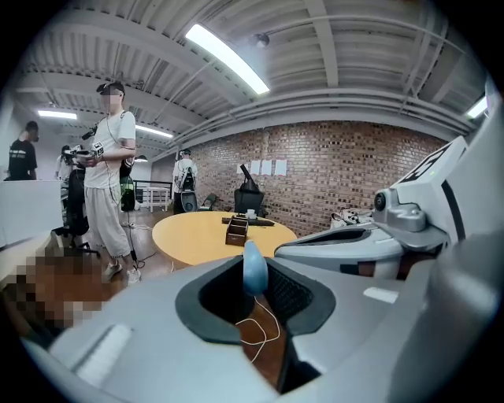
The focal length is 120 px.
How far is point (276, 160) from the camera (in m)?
2.206
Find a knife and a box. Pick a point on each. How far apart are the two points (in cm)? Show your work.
Knife: at (254, 268), depth ≈ 8.2 cm
Box: at (236, 231), depth ≈ 63.0 cm
Difference across the image ≈ 14.8 cm
Depth difference = 63.0 − 8.2 = 54.8 cm
Distance = √(difference across the image² + depth difference²) = √(14.8² + 54.8²) = 56.8 cm
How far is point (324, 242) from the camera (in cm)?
8.6
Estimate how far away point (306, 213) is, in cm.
192.2
